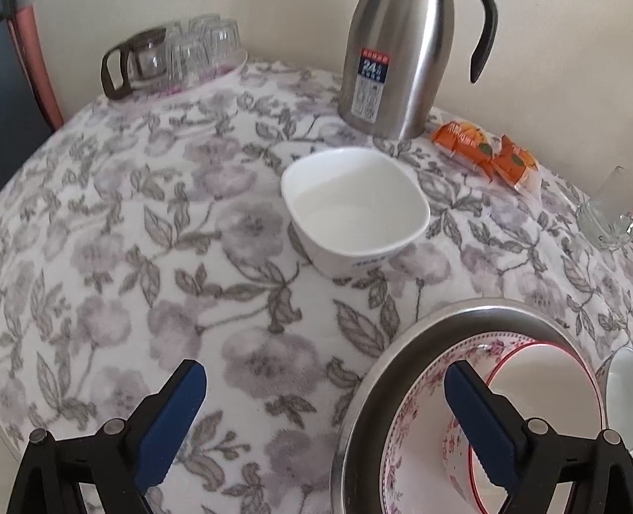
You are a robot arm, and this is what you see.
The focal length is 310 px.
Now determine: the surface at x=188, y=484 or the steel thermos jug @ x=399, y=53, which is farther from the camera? steel thermos jug @ x=399, y=53
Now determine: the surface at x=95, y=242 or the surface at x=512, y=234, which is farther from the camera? surface at x=512, y=234
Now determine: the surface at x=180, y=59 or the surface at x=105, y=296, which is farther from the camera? surface at x=180, y=59
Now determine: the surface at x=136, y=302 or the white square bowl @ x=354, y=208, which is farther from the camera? white square bowl @ x=354, y=208
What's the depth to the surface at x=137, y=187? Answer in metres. 0.302
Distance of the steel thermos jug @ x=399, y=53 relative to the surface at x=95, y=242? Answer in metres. 0.389
